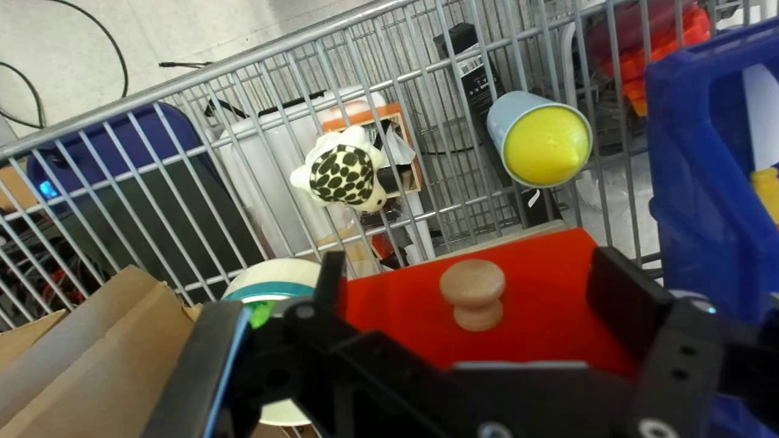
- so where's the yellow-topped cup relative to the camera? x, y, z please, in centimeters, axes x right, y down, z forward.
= [8.1, -4.2, 23.6]
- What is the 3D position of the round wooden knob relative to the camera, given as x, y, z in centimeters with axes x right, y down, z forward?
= [3.1, 2.7, 16.2]
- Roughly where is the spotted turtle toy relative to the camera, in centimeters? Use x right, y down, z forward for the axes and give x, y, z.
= [-2.9, -3.2, 29.4]
